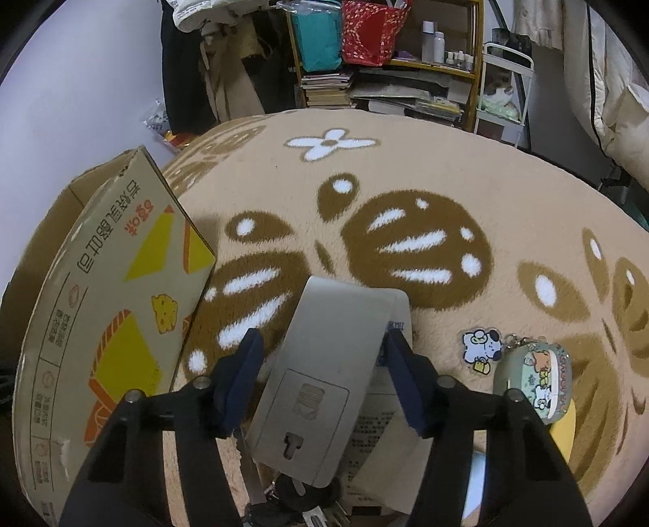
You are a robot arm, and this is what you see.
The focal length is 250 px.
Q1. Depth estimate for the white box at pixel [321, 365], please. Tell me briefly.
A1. The white box at pixel [321, 365] sits about 11.5cm away.

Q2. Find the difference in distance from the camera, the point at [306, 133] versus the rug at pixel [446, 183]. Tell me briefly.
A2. Estimated 9.1cm.

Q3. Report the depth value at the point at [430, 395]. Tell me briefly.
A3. I'd estimate 6.9cm.

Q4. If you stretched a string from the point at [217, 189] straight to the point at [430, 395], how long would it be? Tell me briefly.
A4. Around 27.4cm, point to point.

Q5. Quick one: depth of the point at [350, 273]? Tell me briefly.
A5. I'd estimate 17.4cm.

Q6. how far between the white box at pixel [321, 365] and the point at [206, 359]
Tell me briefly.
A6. Close to 8.7cm.

